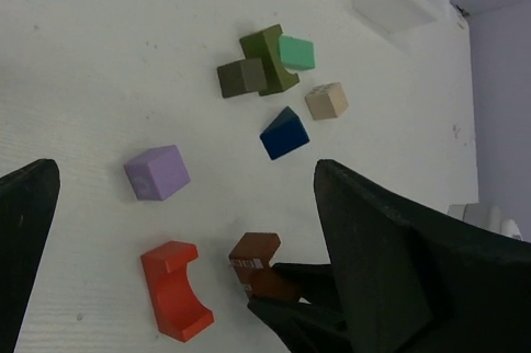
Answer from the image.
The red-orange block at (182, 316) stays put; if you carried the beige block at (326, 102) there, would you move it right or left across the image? Left
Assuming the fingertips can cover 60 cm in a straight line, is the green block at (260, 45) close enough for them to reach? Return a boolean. True
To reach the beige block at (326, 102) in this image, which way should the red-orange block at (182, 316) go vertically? Up
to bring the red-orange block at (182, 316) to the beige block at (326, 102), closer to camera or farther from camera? Farther
